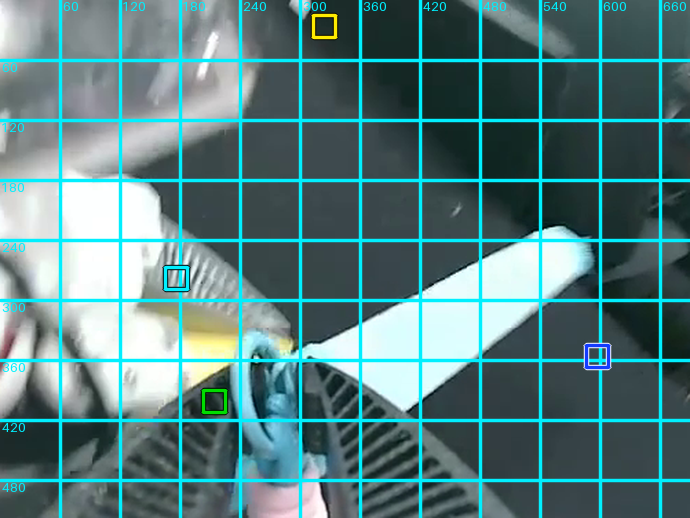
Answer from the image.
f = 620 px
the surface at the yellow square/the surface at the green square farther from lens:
the surface at the yellow square
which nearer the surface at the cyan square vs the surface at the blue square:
the surface at the cyan square
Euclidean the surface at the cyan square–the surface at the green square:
3.1 inches
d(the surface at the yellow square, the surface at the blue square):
14.1 inches
